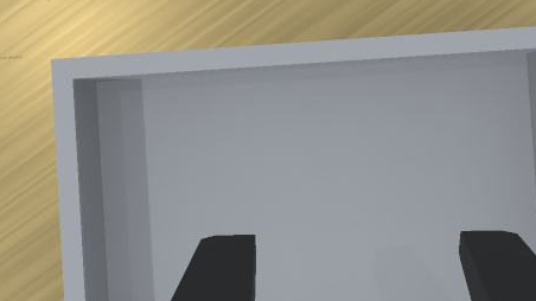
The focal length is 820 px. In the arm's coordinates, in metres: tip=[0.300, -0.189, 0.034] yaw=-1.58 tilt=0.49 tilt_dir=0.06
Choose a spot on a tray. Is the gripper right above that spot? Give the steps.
Tray: pixel (317, 190)
Spot straight below the gripper: (341, 193)
Offset right in the picture: about -0.006 m
Offset up in the picture: about 0.001 m
Picture right, in the arm's axes = (cos(yaw), sin(yaw)) = (cos(-1.58), sin(-1.58)) = (-0.009, -1.000)
Picture up, in the arm's axes = (-sin(yaw), cos(yaw)) = (1.000, -0.009)
Move = offset right * picture right + offset up * picture up = -0.006 * (-0.009, -1.000) + 0.001 * (1.000, -0.009) = (0.001, 0.006) m
New position = tip + move = (0.300, -0.189) + (0.001, 0.006) = (0.301, -0.183) m
Length of the move = sqrt(0.001^2 + 0.006^2) = 0.006 m
Lined up (within 0.02 m)? 0.006 < 0.02, so yes
